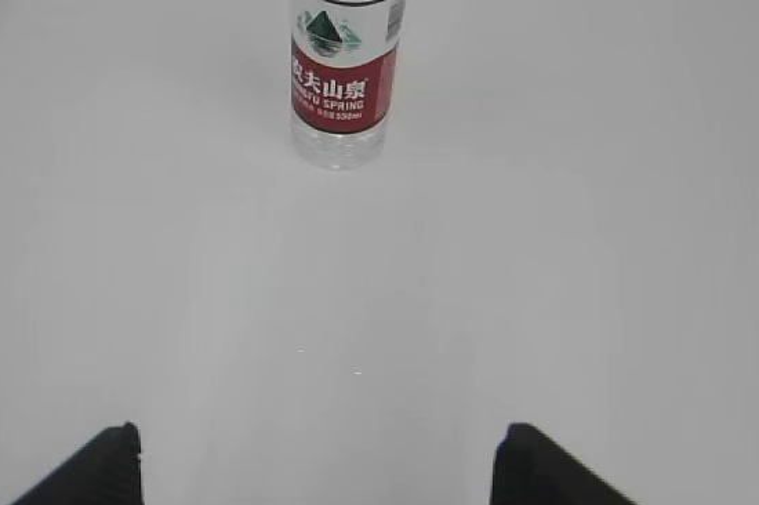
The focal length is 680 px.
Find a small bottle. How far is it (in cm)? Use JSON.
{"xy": [347, 40], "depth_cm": 35.3}
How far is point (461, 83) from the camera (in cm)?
48.8
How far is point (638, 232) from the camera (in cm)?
41.9
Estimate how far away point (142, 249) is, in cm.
39.8
